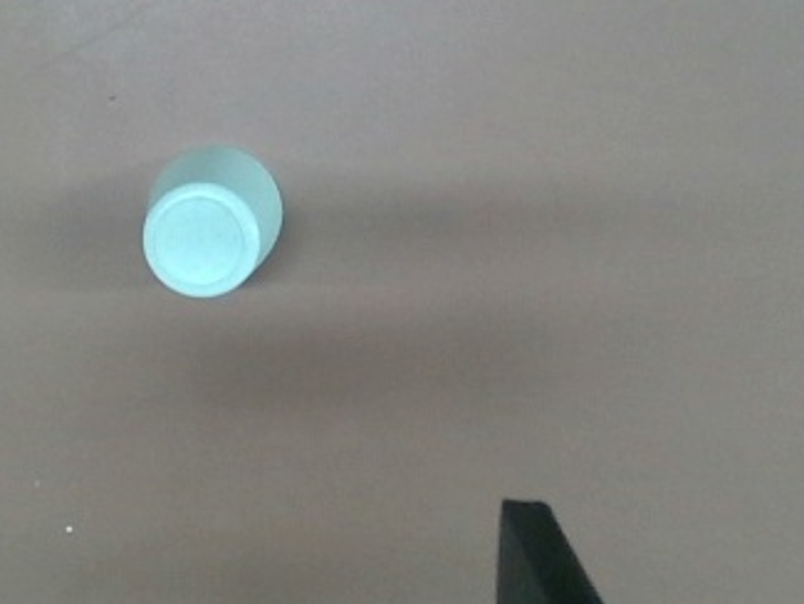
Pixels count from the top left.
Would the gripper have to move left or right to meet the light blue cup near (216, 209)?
Left
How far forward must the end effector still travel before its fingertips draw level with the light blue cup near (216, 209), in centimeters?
29.6 centimeters
